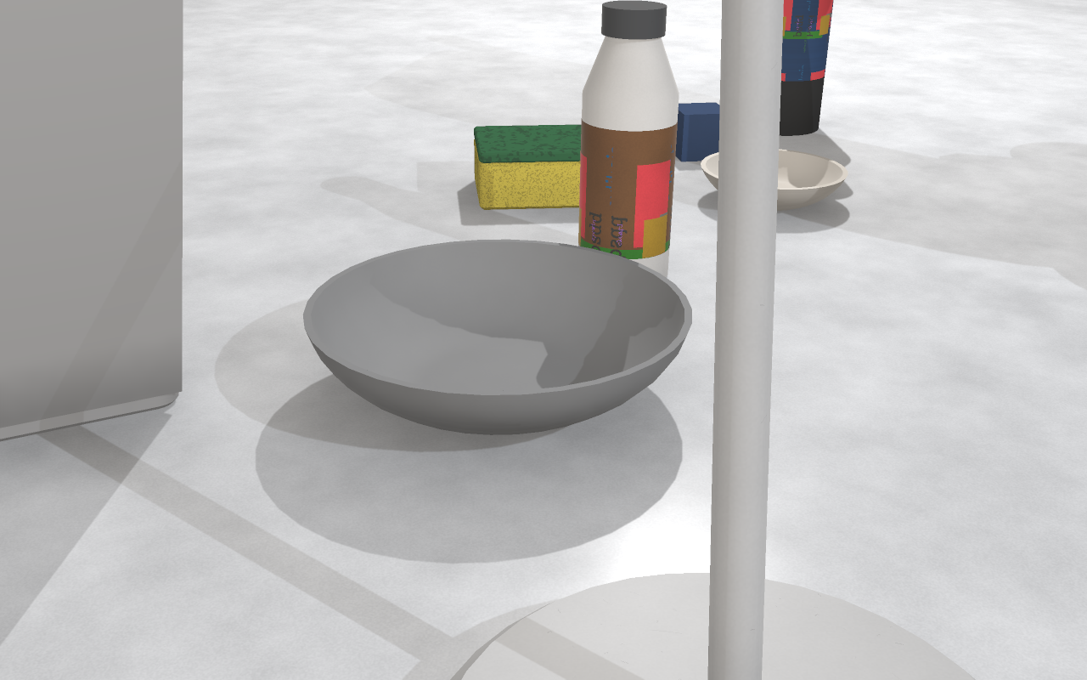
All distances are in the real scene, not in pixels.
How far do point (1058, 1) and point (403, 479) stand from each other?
1378 mm

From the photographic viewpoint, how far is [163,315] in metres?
0.392

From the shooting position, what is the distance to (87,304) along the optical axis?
0.371 metres

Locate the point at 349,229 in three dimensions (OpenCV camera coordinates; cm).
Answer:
(-10.9, -6.2, 62.8)

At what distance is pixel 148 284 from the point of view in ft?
1.229

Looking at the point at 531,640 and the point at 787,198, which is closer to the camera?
the point at 531,640

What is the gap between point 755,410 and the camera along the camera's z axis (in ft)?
0.766

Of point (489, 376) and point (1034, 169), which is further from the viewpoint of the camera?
point (1034, 169)

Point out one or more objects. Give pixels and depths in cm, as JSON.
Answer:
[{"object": "bowl", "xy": [498, 333], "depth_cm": 49.2}, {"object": "bottle", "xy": [629, 138], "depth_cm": 52.2}]

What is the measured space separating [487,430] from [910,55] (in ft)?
2.864

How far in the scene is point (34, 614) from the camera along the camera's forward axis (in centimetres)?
32.4

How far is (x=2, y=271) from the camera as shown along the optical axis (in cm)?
34.2

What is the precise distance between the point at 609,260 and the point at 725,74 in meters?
0.270

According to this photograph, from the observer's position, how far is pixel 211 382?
458 millimetres

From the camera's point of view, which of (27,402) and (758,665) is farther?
(27,402)

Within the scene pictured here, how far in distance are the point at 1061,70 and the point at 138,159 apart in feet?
3.162

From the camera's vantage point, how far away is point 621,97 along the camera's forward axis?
0.516 meters

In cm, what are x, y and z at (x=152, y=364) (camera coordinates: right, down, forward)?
(-14.4, 0.9, 41.3)
